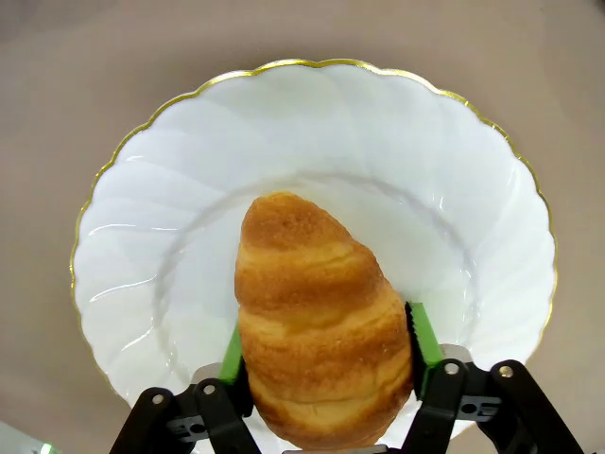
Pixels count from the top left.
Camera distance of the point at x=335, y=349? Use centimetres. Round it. 10 cm.
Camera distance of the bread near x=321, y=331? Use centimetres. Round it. 10 cm.
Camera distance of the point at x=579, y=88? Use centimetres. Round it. 11 cm.
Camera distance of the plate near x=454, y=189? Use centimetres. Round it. 12 cm.
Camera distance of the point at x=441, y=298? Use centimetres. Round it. 14 cm.
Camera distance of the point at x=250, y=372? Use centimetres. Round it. 11 cm.
